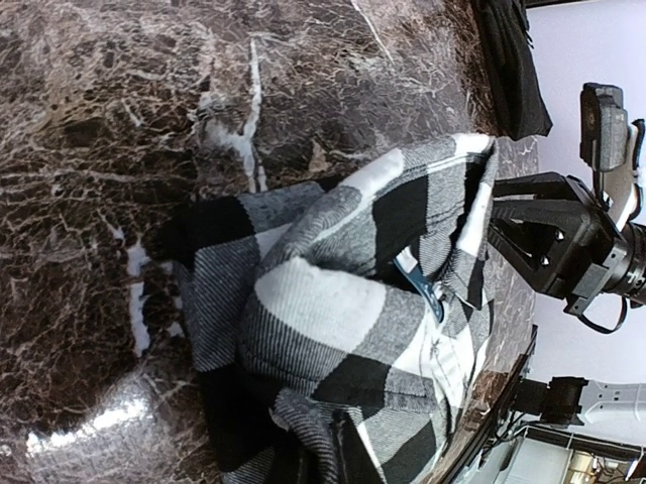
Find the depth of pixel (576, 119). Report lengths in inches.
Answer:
Roughly 20.9 in.
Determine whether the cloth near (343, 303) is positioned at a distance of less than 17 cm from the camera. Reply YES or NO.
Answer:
YES.
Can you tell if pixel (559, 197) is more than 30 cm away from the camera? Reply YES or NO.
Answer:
NO.
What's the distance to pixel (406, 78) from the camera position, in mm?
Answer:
Roughly 207 mm.
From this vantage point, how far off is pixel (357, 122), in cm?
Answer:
Roughly 17.5 cm.
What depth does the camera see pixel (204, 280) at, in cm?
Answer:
Roughly 9.5 cm.
